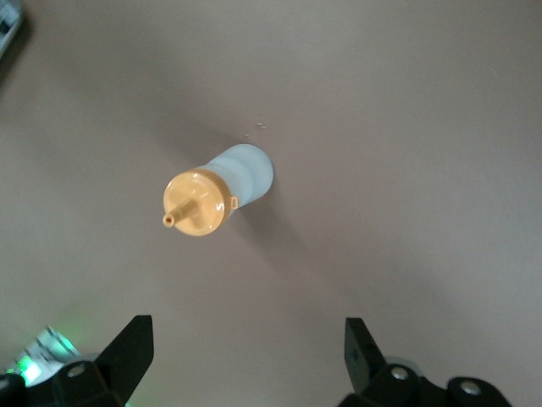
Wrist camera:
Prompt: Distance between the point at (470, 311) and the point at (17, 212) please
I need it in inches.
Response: 25.9 inches

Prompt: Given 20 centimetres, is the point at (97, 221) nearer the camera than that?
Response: No

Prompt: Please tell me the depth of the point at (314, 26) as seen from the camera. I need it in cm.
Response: 35.1 centimetres

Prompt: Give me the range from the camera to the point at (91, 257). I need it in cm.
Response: 49.6 centimetres

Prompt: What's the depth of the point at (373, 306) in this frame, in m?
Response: 0.415 metres

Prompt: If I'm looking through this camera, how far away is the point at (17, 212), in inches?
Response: 19.9 inches

